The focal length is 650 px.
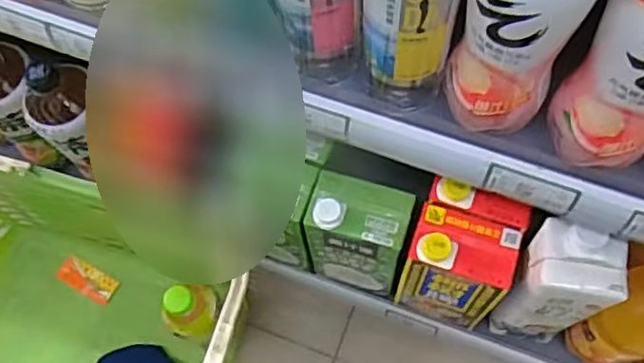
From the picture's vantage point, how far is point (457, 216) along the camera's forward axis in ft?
1.957

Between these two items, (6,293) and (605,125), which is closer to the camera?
(605,125)

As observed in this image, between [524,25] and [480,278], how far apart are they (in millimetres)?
295

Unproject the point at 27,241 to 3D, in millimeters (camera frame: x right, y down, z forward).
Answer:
(-426, 87, 935)

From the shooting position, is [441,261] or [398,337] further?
[398,337]

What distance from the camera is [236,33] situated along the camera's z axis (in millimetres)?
603

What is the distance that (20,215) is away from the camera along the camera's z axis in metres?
0.875

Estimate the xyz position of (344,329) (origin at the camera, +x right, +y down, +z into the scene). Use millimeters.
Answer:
(30, 198, 868)

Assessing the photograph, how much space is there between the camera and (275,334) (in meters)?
0.853

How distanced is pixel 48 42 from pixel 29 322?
50.2cm

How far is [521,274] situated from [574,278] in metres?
0.061

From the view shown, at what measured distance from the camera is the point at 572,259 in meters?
0.543

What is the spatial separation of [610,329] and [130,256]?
613 mm

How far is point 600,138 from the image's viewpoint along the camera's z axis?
15.47 inches

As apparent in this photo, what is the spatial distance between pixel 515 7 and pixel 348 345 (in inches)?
24.68

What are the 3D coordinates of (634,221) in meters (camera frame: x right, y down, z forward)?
(0.213, 0.028, 0.443)

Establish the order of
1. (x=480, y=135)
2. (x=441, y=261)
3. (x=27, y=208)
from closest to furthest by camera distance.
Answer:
1. (x=480, y=135)
2. (x=441, y=261)
3. (x=27, y=208)

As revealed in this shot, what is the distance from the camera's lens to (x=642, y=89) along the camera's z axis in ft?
1.119

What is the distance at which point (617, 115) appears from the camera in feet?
1.227

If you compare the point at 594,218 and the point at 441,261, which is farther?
the point at 441,261

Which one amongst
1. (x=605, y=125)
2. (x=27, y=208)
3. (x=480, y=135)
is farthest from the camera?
(x=27, y=208)

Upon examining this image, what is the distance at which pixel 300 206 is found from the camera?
26.73 inches

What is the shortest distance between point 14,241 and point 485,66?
30.87 inches
